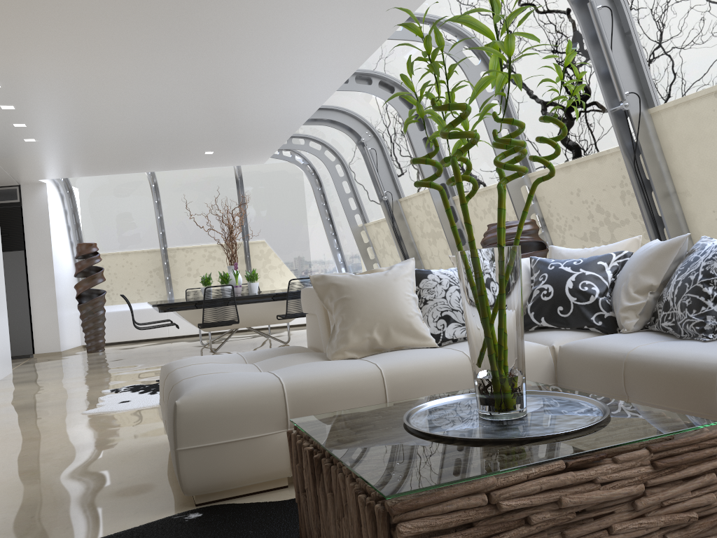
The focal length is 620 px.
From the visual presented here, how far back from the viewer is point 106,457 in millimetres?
3483

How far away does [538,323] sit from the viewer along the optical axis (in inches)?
135

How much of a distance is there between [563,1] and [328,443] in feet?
14.6

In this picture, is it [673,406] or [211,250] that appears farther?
[211,250]

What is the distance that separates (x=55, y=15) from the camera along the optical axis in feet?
14.3

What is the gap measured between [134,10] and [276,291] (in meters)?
4.79

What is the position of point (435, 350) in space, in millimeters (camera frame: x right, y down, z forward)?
(387, 408, 3104)

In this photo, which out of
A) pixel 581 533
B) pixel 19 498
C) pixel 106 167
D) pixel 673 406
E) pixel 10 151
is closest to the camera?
pixel 581 533

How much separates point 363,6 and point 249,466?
3533 millimetres

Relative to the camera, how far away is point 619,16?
4573 millimetres

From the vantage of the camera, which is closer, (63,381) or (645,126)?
(645,126)

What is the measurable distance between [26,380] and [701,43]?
7511 mm

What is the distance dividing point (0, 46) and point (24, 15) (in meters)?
0.65

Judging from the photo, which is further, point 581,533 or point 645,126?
point 645,126

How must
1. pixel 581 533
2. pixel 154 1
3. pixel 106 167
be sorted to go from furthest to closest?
pixel 106 167 → pixel 154 1 → pixel 581 533

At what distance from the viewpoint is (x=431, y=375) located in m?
2.88

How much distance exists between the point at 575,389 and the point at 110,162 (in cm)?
824

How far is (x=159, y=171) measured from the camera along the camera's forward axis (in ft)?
37.1

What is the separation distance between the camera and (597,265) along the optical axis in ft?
11.3

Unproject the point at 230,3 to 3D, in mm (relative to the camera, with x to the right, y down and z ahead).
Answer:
(-915, -1892, 4421)

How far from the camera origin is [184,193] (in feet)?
38.2

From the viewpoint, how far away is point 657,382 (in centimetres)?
250

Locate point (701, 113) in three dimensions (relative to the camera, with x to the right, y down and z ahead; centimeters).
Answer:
(233, -106, 423)
